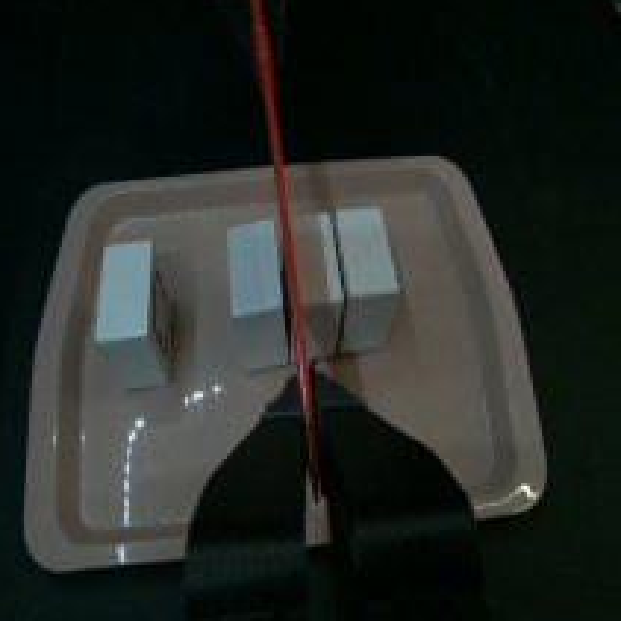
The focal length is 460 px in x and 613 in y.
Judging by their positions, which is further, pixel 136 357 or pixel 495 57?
pixel 495 57

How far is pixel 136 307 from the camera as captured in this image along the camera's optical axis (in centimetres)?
16.0

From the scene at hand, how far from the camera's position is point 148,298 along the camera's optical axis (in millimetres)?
163

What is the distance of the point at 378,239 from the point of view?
17.0cm

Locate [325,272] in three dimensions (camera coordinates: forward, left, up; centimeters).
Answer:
(16.6, -0.5, 1.0)

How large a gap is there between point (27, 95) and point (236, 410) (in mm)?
183

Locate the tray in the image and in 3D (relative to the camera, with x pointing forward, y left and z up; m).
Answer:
(98, 472), at (0.169, 0.079, -0.046)

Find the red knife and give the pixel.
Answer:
[284,210]

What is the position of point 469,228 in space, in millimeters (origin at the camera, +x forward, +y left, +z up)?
(206, -70, 27)

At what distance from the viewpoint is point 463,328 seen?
0.197 meters

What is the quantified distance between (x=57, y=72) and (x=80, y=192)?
72 millimetres

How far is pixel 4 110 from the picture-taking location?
24.1 centimetres

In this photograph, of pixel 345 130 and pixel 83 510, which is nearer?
pixel 83 510

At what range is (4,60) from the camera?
0.257 m

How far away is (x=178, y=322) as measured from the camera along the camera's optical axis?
19.5 cm

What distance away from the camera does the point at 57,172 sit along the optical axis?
0.740ft

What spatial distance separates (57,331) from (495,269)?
0.182 metres

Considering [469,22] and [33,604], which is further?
[469,22]

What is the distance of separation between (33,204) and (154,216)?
0.060 metres
